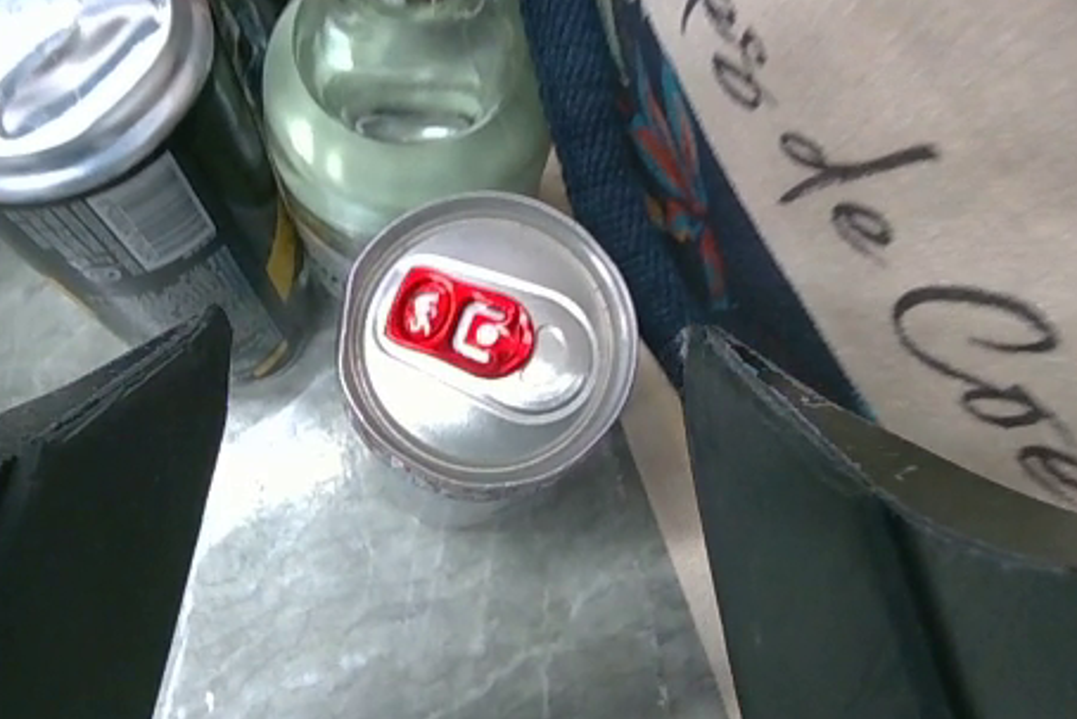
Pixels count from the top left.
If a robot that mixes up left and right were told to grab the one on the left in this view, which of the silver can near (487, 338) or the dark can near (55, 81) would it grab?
the silver can
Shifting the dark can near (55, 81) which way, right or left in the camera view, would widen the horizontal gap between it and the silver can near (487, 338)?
left
